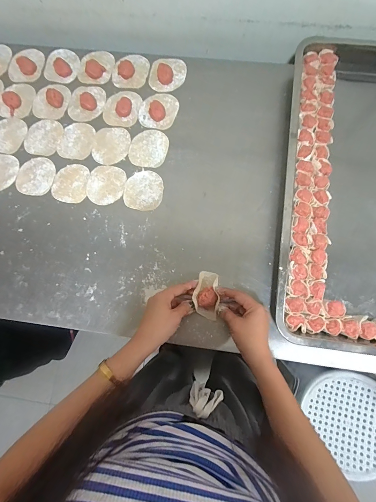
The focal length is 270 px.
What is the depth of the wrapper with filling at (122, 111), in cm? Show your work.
Edges: (103, 109), (139, 109)
Real span: about 7.7 cm
Span in the image = 139 - 103 = 36 px
Depth = focal length * real span / span in the image = 270 * 7.7 / 36 = 57.8 cm
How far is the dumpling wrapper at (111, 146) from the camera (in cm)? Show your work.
Edges: (93, 145), (130, 145)
Real span: about 7.8 cm
Span in the image = 130 - 93 = 37 px
Depth = focal length * real span / span in the image = 270 * 7.8 / 37 = 56.9 cm
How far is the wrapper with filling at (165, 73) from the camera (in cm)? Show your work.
Edges: (148, 75), (186, 75)
Real span: about 8.2 cm
Span in the image = 186 - 148 = 38 px
Depth = focal length * real span / span in the image = 270 * 8.2 / 38 = 58.3 cm
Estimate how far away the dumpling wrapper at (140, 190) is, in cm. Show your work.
Edges: (143, 170), (143, 211)
Real span: about 8.3 cm
Span in the image = 211 - 170 = 41 px
Depth = focal length * real span / span in the image = 270 * 8.3 / 41 = 54.7 cm
